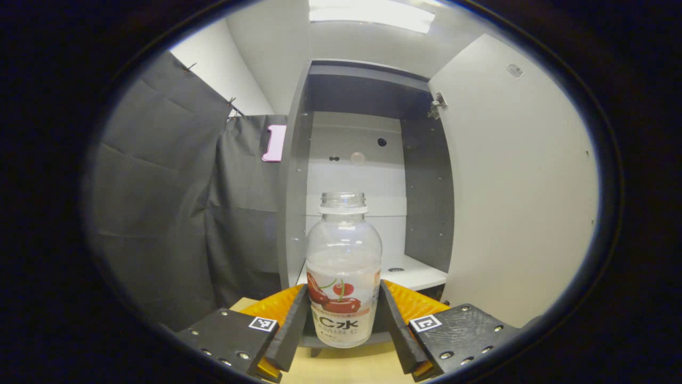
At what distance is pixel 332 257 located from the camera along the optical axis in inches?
4.10

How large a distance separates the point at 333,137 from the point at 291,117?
1.125ft

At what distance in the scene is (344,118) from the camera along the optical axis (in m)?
0.647

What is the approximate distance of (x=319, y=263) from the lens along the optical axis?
0.106 metres

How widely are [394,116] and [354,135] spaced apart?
8.33 inches

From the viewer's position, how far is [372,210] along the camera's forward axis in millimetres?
593

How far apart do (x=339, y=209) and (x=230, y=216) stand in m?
1.000

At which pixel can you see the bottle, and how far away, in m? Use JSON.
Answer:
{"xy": [343, 266], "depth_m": 0.101}

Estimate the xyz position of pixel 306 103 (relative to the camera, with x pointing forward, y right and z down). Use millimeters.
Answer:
(394, -92, -274)

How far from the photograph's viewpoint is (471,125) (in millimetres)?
256

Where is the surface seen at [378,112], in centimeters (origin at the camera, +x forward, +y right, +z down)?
(62.0, 15.7, -38.2)

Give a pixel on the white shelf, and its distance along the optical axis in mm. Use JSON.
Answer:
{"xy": [413, 272], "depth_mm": 385}

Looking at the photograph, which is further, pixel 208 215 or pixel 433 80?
pixel 208 215

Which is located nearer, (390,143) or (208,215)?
(390,143)

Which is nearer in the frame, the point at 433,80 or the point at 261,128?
the point at 433,80

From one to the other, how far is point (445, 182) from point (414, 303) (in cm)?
38.4

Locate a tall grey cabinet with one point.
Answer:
(298, 176)

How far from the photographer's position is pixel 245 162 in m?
1.019

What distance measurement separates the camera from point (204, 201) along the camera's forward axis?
2.703ft

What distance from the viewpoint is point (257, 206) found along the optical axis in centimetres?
94.3
